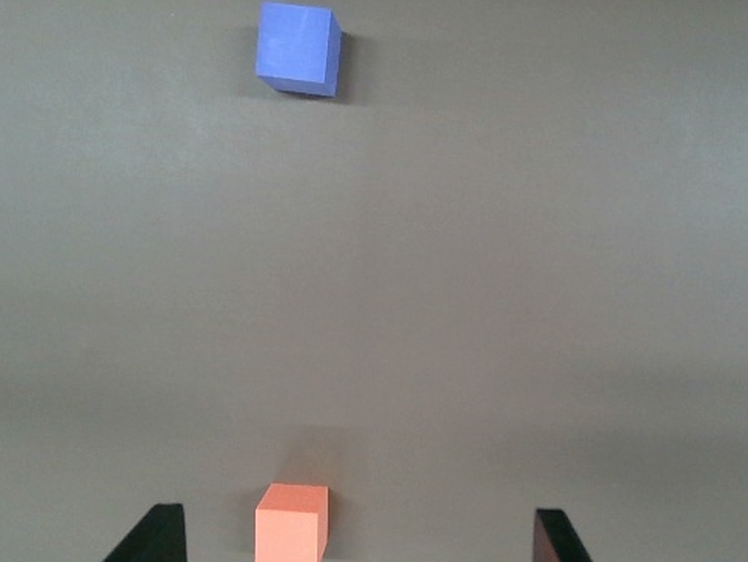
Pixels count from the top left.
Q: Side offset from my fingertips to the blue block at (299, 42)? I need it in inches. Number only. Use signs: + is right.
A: -2.9
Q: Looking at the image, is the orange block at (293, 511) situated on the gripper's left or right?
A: left
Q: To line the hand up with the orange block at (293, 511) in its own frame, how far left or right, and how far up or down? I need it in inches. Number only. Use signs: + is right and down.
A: (-3.6, 7.3)
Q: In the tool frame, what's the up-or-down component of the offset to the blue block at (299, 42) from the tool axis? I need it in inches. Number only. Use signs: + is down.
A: -9.4
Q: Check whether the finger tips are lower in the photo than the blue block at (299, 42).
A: yes
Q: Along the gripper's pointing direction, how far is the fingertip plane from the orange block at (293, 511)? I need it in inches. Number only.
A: 15.1
